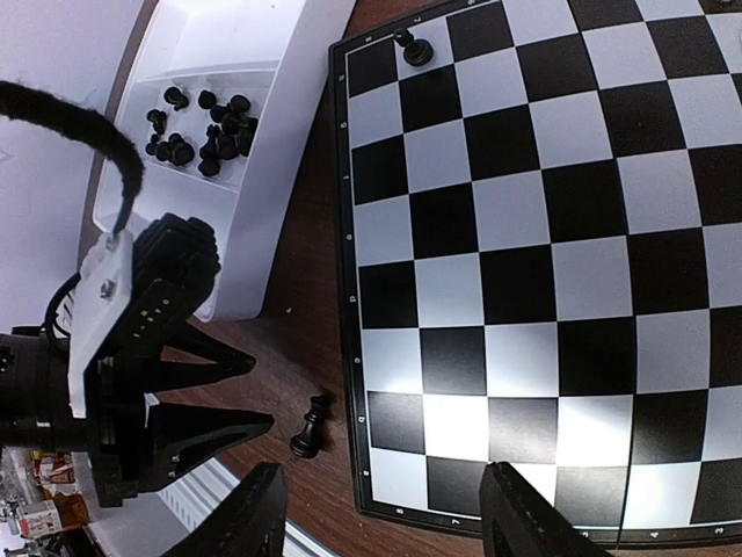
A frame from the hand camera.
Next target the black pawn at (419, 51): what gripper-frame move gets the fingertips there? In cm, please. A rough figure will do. right: 2, then up: 12, then forward: 14
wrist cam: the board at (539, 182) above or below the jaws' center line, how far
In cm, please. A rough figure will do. up: 6
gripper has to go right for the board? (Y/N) Y.
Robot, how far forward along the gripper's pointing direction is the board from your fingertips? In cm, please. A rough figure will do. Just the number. 9
